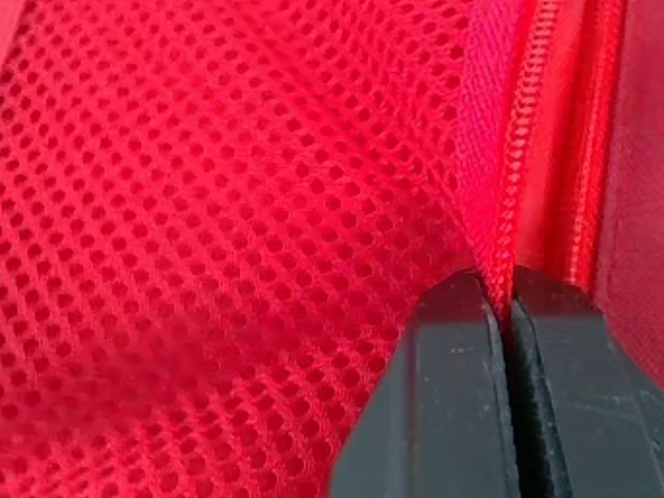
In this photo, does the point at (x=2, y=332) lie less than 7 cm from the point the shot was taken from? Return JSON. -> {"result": false}
